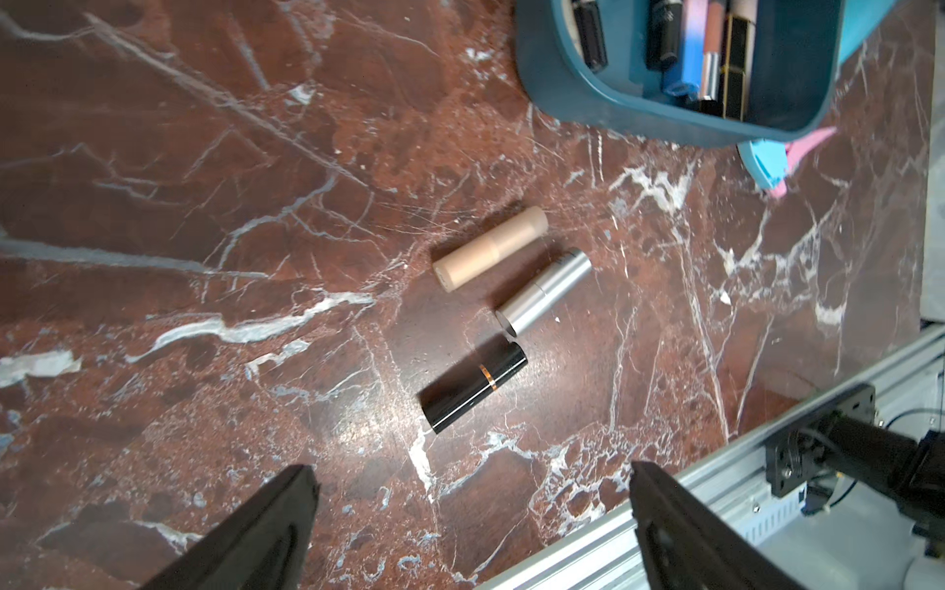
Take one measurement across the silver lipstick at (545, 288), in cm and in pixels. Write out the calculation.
Physical span ≈ 7.8 cm
Edges: (503, 328), (583, 253)
Apparent span = sqrt((583 - 503)^2 + (328 - 253)^2) = 110 px
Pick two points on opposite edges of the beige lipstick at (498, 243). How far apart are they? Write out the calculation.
Physical span ≈ 8.5 cm
Edges: (438, 279), (546, 215)
Apparent span = sqrt((546 - 438)^2 + (279 - 215)^2) = 126 px
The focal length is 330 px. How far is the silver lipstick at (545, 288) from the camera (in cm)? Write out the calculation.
Depth = focal length * physical span / apparent span = 330 * 7.8 / 110 = 23.4 cm
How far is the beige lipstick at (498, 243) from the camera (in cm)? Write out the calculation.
Depth = focal length * physical span / apparent span = 330 * 8.5 / 126 = 22.3 cm
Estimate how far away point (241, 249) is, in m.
0.185
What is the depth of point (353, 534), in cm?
22.3
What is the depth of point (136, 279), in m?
0.170
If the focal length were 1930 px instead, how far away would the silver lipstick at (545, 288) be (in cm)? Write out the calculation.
Depth = focal length * physical span / apparent span = 1930 * 7.8 / 110 = 136.9 cm
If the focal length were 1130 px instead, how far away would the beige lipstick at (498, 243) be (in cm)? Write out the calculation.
Depth = focal length * physical span / apparent span = 1130 * 8.5 / 126 = 76.2 cm
